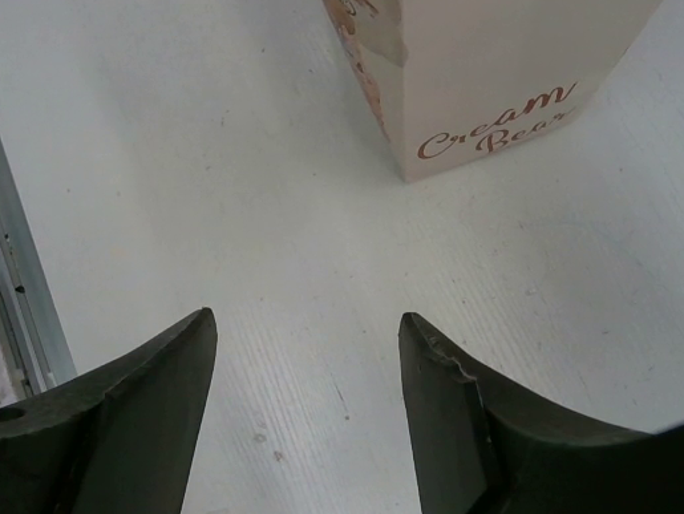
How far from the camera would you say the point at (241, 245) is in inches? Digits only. 13.1
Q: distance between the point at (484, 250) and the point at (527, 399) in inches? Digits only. 9.3
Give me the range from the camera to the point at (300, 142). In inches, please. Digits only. 13.4
